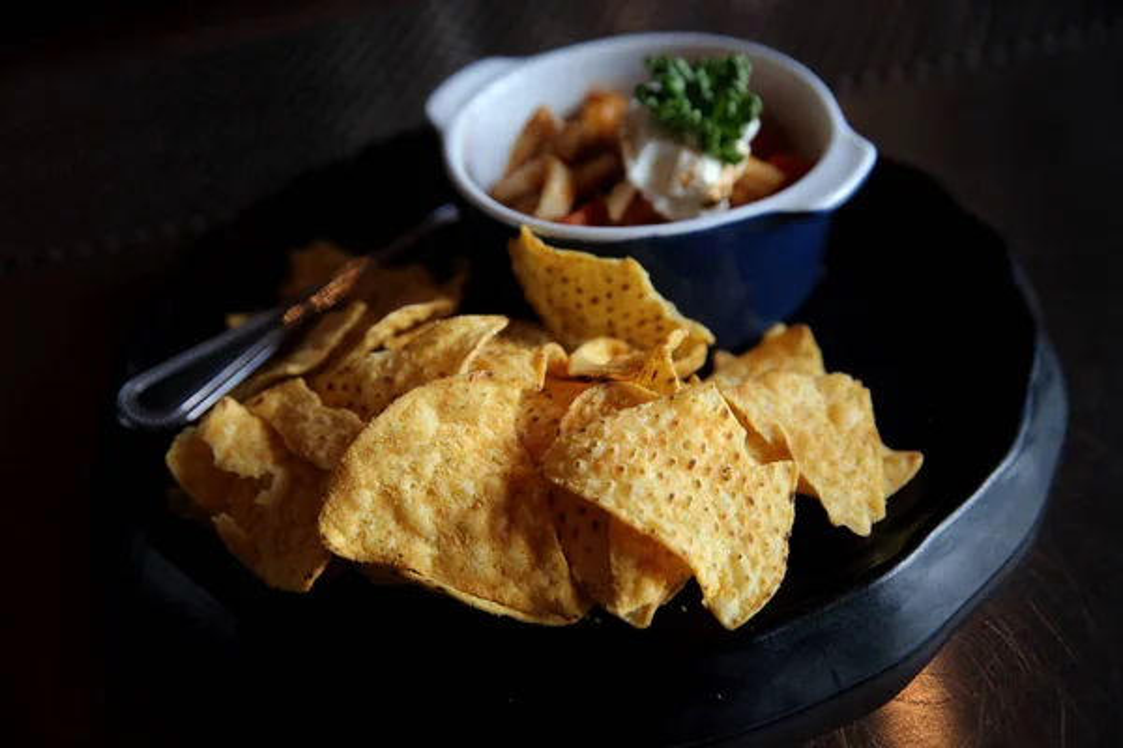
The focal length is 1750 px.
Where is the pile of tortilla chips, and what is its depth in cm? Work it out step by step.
Position in the image: (532, 447)
Edge pixels: (178, 436), (919, 459)
Size in pixels = sqrt((919 - 178)^2 + (459 - 436)^2) = 741 px
Physical size: about 18.4 cm
Depth = focal length * physical size / size in pixels = 1750 * 18.4 / 741 = 43.5 cm
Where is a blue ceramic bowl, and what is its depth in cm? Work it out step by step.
Position in the image: (691, 251)
Edge pixels: (437, 90), (826, 232)
Size in pixels = sqrt((826 - 437)^2 + (232 - 90)^2) = 414 px
Physical size: about 11.8 cm
Depth = focal length * physical size / size in pixels = 1750 * 11.8 / 414 = 49.9 cm
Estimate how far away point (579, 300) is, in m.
0.473
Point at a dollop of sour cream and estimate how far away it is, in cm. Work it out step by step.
Position in the image: (678, 167)
Edge pixels: (622, 141), (732, 191)
Size in pixels = sqrt((732 - 622)^2 + (191 - 141)^2) = 121 px
Physical size: about 3.3 cm
Depth = focal length * physical size / size in pixels = 1750 * 3.3 / 121 = 47.7 cm
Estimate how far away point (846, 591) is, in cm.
42.3
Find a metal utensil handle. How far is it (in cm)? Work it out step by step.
Position in the image: (244, 348)
Edge pixels: (124, 423), (457, 210)
Size in pixels = sqrt((457 - 124)^2 + (423 - 210)^2) = 395 px
Physical size: about 11.1 cm
Depth = focal length * physical size / size in pixels = 1750 * 11.1 / 395 = 49.2 cm
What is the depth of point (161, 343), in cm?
52.4
